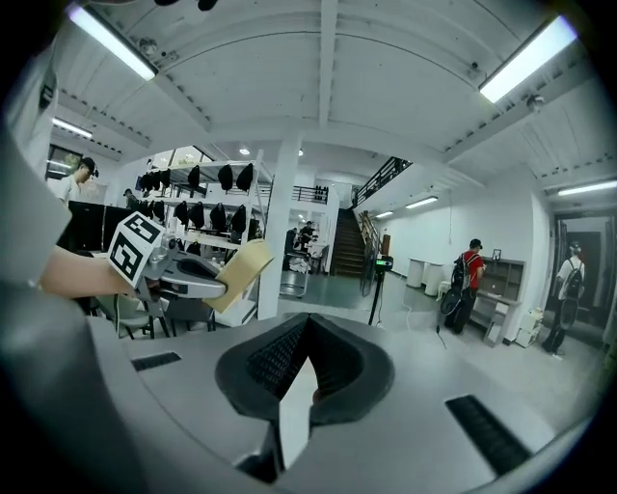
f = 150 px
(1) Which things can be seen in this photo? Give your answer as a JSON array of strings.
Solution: ["gripper jaws", "cube with black-and-white markers", "yellowish block", "shelving rack", "black bags", "staircase", "people", "ceiling lights", "desk", "chairs"]
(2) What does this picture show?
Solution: A fisheye view from a gripper shows a large white-walled room where another handheld gripper with a marker cube is near a yellowish block, with shelves of black items, a staircase and several people in the background.
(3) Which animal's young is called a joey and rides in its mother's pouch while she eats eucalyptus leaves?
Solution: It is the koala.
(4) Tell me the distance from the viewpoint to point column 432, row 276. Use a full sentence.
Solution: From the look of it, point column 432, row 276 is 2.81 metres from the camera.
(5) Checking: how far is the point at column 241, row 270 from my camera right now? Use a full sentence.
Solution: Relative to the camera, the point at column 241, row 270 sits at a depth of 0.21 metres.
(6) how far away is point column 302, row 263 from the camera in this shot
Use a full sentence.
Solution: The range from the camera to point column 302, row 263 is 2.17 metres.
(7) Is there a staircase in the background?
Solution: Yes, there is.
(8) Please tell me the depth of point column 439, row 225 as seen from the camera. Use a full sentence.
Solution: From the look of it, point column 439, row 225 is 3.07 metres from the camera.
